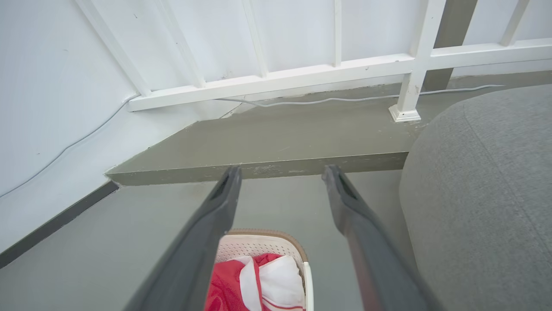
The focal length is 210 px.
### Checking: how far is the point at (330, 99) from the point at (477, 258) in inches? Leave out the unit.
25.0

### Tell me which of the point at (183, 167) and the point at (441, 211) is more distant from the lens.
point at (183, 167)

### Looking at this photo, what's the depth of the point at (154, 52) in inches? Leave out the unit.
25.9

